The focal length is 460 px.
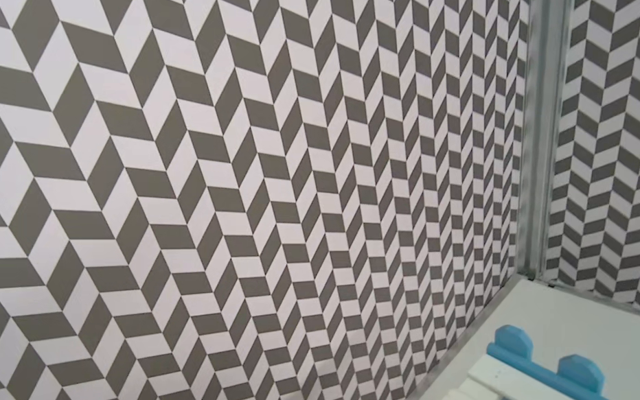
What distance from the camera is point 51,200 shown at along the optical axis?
0.240 metres

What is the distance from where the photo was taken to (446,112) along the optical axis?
1.783ft

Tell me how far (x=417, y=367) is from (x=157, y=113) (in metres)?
0.488

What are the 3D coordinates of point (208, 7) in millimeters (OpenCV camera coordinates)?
(-71, -111, 296)

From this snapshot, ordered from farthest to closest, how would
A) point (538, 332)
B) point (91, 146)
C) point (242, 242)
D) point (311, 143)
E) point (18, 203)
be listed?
1. point (538, 332)
2. point (311, 143)
3. point (242, 242)
4. point (91, 146)
5. point (18, 203)

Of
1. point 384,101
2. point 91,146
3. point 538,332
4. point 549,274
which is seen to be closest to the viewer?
point 91,146

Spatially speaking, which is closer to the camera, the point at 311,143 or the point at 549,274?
the point at 311,143

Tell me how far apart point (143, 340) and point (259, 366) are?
130 millimetres

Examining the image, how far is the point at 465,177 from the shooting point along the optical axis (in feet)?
1.996

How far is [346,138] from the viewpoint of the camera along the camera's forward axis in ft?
1.398

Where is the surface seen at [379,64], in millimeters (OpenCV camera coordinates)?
(47, -107, 439)

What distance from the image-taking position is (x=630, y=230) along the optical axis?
710 mm

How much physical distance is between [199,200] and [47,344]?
0.442 ft

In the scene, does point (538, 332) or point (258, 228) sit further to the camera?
point (538, 332)

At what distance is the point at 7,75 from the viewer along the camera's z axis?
21.3cm

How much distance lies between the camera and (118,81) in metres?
0.258

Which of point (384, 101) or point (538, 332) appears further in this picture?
point (538, 332)

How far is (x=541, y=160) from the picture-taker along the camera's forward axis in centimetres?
70.8

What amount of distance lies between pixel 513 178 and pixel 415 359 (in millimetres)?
279

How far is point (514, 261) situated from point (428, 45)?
42.9 centimetres

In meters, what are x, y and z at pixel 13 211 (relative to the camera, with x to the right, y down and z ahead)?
(-0.166, 0.006, 0.225)

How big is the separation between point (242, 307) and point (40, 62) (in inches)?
8.85

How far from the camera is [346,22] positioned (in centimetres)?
39.5
